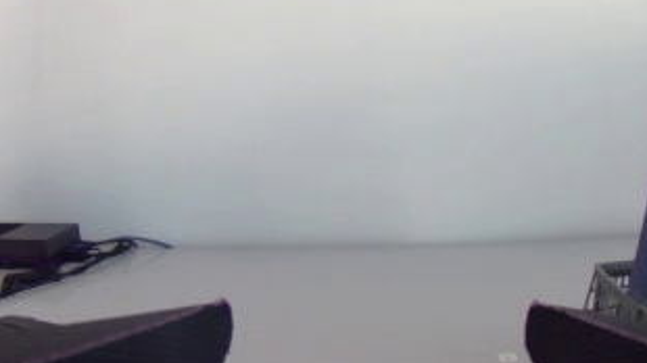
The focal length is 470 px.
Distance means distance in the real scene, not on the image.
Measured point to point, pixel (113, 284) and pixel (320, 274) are 32 centimeters apart.
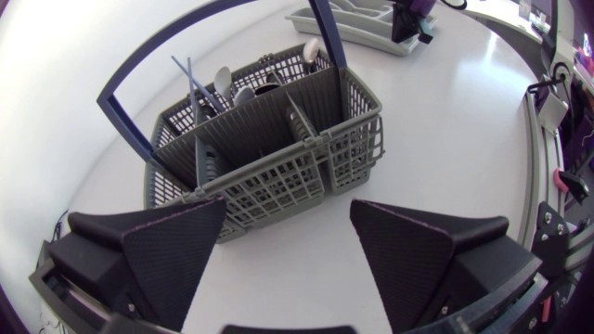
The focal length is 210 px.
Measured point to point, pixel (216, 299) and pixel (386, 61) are 49 centimeters apart.
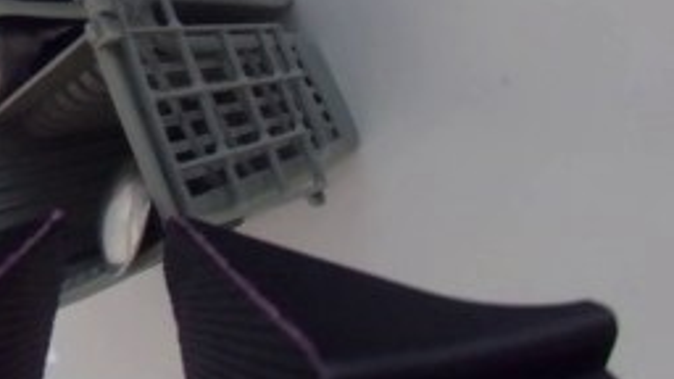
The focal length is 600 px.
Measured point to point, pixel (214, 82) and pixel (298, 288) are 10 centimeters apart.
